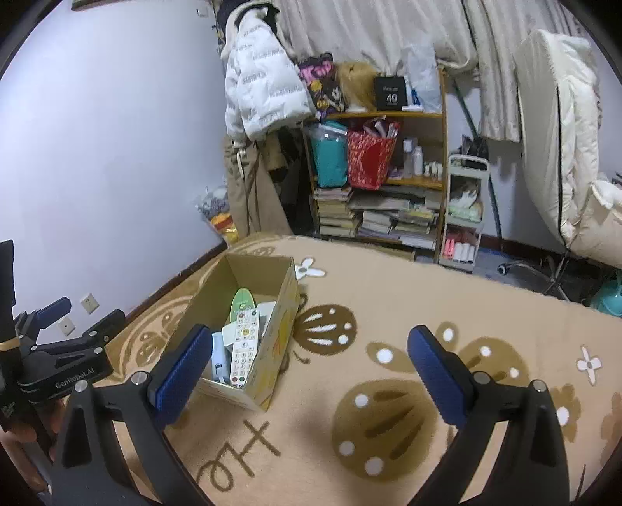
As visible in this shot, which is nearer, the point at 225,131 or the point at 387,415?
the point at 387,415

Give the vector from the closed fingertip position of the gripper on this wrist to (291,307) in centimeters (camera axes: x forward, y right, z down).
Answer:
(27.9, -3.3, 4.8)

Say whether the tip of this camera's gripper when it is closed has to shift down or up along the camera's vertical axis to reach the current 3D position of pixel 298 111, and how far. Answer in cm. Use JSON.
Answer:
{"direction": "up", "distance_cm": 58.9}

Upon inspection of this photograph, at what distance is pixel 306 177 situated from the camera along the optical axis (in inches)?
50.64

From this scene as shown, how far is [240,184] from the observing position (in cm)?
118.8

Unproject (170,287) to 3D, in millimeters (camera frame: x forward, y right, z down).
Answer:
(1235, -821, 170)

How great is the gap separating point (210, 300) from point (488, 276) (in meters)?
1.22

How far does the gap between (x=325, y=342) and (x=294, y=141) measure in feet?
3.88

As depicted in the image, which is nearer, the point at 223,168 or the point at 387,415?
the point at 387,415

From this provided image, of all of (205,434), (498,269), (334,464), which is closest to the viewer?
(334,464)

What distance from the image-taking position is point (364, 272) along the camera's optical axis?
20.46 inches

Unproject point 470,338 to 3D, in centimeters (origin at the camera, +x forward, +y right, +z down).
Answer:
(33.0, 27.7, 13.8)

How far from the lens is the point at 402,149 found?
38.65 inches

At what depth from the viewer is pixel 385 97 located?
0.81m

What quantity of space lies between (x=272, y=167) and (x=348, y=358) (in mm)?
1081

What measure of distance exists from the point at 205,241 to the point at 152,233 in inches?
14.32

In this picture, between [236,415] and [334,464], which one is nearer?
[334,464]

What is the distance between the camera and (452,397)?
6.2 centimetres

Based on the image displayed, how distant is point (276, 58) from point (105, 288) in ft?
4.42

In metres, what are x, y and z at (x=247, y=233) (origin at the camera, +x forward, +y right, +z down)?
(1.322, -0.352, -0.140)

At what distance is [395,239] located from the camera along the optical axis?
1.17m

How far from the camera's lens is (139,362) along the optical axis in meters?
0.38

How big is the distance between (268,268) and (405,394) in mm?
318

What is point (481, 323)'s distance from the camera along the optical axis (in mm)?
346

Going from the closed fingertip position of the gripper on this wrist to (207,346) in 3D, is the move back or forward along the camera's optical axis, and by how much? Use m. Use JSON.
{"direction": "back", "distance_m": 0.030}

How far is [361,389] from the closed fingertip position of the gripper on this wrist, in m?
0.25

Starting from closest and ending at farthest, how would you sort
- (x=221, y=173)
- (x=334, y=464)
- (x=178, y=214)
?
(x=334, y=464) < (x=178, y=214) < (x=221, y=173)
